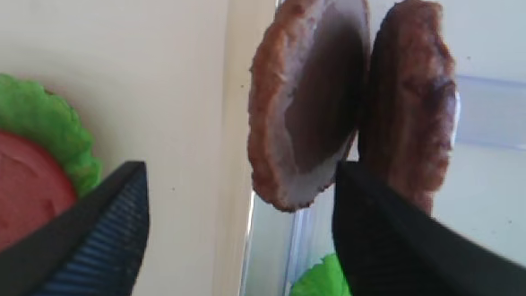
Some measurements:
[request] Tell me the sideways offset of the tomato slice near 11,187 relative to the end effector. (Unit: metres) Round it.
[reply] 0.12 metres to the left
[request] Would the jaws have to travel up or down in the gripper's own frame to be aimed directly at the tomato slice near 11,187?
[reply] down
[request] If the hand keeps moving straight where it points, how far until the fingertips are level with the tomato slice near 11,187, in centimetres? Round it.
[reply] 9 centimetres
